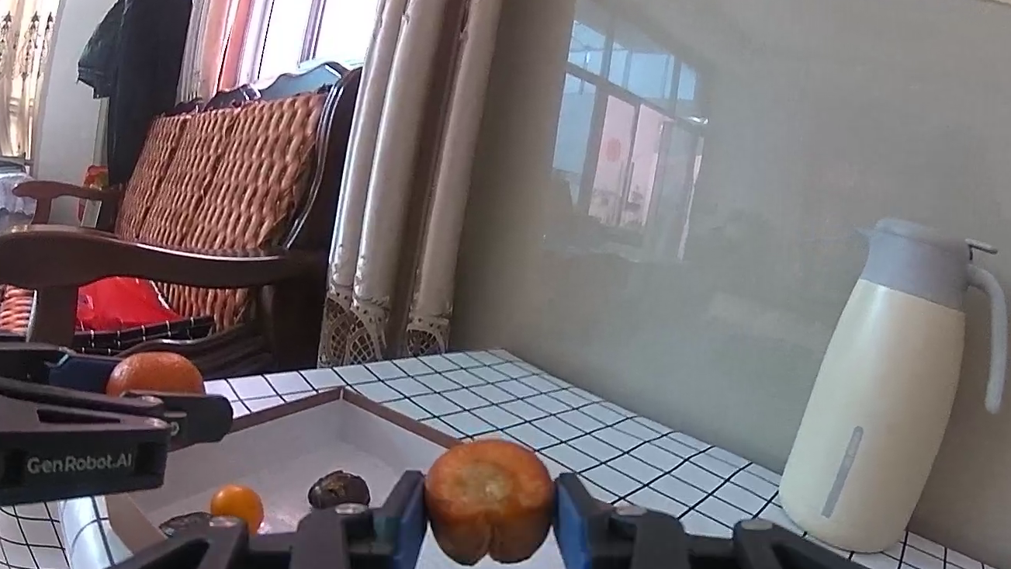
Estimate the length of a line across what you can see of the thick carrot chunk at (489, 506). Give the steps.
True span ≈ 3.0 cm
Edges: (489, 438), (489, 557)
Apparent span = 557 − 438 = 119 px
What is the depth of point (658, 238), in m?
0.65
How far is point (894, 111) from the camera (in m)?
0.44
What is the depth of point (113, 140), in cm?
184.5
